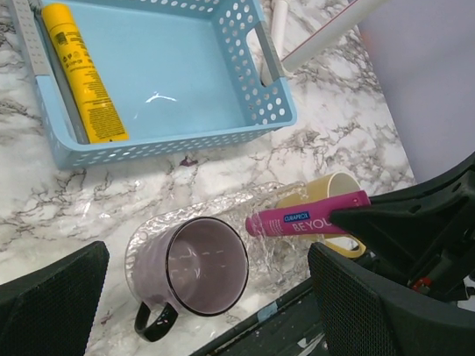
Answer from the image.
1. left/right distance from the fingertips to the pink tube
Round it.
0.09 m to the right to line up with the pink tube.
2. Which way is the yellow mug from the gripper, left or right?
I'm going with right.
3. How far to the left or right of where the gripper is pointing is the blue basket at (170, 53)? Round it.
0.06 m to the left, approximately.
4. Compared with the jaws, is the yellow toothpaste on the left or the right?
My answer: left.
